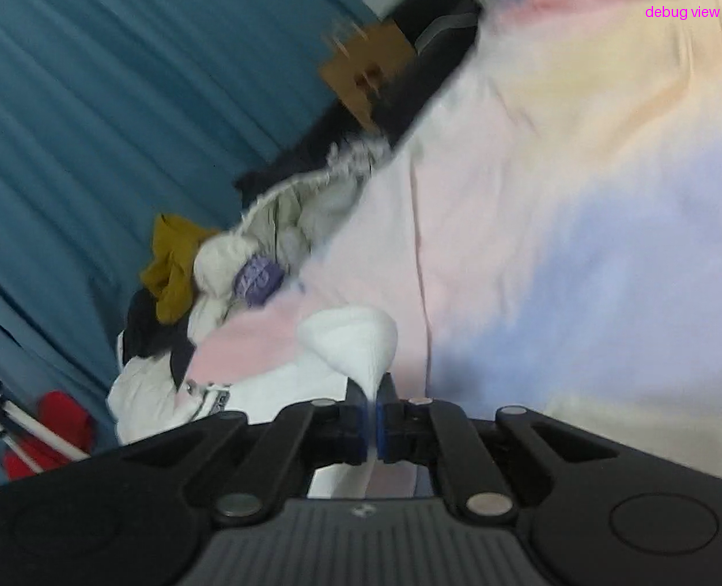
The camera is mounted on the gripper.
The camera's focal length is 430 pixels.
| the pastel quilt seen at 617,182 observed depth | 19.2 centimetres. |
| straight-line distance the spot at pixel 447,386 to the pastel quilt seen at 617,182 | 14.1 centimetres. |
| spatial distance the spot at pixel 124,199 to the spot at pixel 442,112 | 122.7 centimetres. |
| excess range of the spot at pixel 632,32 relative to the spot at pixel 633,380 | 9.6 centimetres. |
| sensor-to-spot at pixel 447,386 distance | 21.0 centimetres. |
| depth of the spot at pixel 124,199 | 125.2 centimetres. |
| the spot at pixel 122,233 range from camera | 126.2 centimetres. |
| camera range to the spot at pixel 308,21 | 143.8 centimetres. |
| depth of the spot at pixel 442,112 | 39.6 centimetres. |
